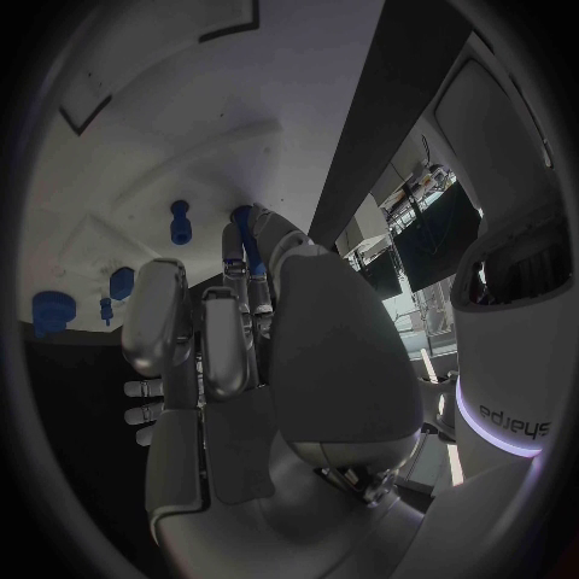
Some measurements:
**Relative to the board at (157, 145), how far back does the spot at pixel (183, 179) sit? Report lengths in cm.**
Roughly 2.1 centimeters

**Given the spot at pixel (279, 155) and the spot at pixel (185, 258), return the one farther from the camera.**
The spot at pixel (185, 258)

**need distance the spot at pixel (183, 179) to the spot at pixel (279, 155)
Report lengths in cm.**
Roughly 6.1 centimeters

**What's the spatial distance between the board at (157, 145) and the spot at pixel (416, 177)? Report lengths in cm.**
Roughly 105.2 centimeters

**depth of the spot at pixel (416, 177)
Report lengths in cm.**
Roughly 63.0 centimeters

